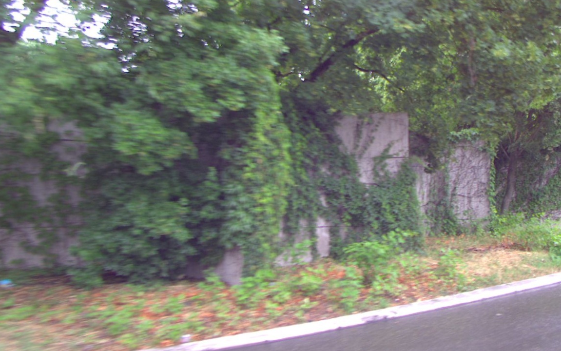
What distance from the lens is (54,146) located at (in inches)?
344

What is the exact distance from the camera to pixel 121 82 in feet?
21.2

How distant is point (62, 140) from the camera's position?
881 cm

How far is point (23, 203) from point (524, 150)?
16402 mm

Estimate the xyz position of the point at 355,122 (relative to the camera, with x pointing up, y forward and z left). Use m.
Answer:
(1.16, 10.96, -1.71)

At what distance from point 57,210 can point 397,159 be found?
23.0ft

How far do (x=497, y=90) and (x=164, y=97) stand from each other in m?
6.43

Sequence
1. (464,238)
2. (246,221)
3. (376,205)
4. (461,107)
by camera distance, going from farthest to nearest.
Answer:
(464,238) > (376,205) > (461,107) > (246,221)

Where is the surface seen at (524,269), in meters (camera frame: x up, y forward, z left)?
(-1.79, 9.27, -4.80)

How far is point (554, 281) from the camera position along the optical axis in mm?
8933

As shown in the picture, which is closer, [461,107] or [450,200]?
[461,107]

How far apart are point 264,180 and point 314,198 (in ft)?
11.3

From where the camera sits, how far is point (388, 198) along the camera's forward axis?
33.9ft

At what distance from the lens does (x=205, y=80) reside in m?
6.22

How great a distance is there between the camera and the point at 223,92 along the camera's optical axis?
20.6ft

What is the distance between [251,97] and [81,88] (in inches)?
86.1

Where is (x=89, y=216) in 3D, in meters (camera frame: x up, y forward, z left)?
(-0.59, 7.24, 2.82)

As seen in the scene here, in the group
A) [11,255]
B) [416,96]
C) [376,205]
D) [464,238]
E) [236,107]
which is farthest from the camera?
[416,96]

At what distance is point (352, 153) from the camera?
10.9 m

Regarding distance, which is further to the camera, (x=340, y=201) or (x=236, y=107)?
(x=340, y=201)

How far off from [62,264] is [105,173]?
1739 mm

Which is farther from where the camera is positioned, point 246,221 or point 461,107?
point 461,107

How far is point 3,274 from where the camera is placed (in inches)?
304
